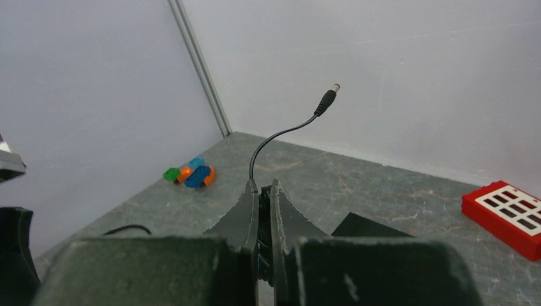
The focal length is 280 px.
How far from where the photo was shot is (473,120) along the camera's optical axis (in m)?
0.413

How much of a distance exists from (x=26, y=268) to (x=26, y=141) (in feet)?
1.495

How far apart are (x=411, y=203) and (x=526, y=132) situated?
0.584 ft

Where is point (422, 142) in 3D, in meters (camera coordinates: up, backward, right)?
(0.021, -0.488, 0.274)

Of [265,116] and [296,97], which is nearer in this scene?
[296,97]

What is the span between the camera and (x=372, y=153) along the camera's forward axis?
0.574 m

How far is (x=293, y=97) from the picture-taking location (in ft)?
2.161

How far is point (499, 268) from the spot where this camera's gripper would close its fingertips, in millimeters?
344

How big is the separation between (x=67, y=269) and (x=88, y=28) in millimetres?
814

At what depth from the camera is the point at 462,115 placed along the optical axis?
0.420 metres

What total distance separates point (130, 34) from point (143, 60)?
0.224 ft

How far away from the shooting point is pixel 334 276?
0.103ft

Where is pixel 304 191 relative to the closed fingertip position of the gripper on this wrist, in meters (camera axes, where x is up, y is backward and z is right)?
(-0.057, -0.397, 0.071)

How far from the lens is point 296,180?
0.588 metres

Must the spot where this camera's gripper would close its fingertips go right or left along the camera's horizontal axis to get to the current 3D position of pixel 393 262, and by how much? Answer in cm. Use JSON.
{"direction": "right", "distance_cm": 1.6}

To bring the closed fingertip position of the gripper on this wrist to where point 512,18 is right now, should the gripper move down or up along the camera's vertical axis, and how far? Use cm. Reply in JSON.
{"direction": "up", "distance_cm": 18.0}

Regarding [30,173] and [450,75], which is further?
[30,173]

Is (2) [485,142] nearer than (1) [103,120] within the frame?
Yes

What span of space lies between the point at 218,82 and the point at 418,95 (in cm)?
58.6

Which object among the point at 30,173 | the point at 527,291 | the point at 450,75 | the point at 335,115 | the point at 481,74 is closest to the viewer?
the point at 527,291

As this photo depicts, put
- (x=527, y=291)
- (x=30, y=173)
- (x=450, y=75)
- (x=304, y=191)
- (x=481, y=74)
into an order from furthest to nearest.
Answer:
(x=30, y=173)
(x=304, y=191)
(x=450, y=75)
(x=481, y=74)
(x=527, y=291)

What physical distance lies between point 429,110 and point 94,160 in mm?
777

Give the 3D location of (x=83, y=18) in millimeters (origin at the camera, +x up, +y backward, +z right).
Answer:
(323, -647, -441)

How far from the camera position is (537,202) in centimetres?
34.4

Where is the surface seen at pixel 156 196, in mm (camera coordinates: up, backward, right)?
(-108, -699, -286)

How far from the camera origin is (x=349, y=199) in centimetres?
49.2

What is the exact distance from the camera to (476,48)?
1.202ft
